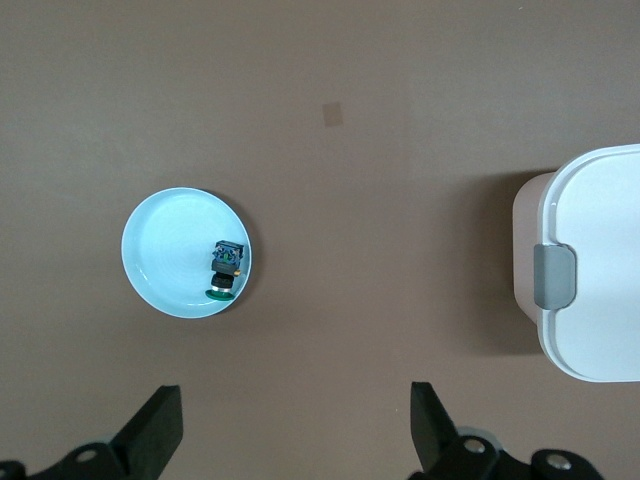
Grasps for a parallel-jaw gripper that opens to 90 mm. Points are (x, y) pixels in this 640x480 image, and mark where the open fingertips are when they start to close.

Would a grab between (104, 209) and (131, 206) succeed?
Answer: No

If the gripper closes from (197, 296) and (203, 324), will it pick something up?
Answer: Yes

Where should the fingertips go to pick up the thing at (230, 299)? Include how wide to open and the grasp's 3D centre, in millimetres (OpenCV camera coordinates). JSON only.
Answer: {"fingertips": [[212, 247], [233, 307]], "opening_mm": 90, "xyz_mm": [-142, 48, 550]}

